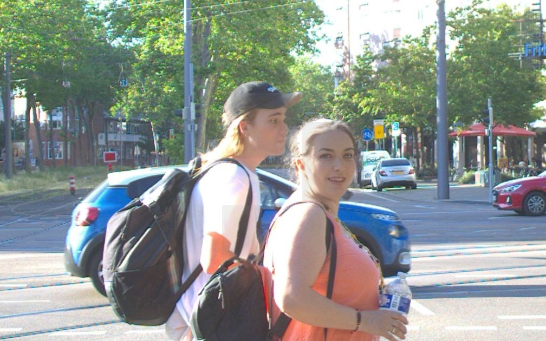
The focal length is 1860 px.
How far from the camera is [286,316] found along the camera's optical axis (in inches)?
206

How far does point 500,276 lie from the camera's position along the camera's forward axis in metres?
23.9

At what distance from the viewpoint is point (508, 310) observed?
725 inches

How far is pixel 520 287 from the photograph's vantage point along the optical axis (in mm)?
21856

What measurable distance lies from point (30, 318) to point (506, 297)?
504 cm

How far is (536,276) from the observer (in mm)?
23836

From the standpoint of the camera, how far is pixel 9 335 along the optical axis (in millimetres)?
16850

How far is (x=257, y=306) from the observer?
542cm

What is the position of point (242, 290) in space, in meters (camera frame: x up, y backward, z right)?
(-0.35, -5.50, -0.09)

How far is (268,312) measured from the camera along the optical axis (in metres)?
5.34

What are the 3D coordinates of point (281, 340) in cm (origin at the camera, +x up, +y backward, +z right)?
(-49, -533, 2)

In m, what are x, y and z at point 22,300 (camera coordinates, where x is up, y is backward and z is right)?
(-1.44, -20.77, -2.78)

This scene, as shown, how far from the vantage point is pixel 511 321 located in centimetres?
1725
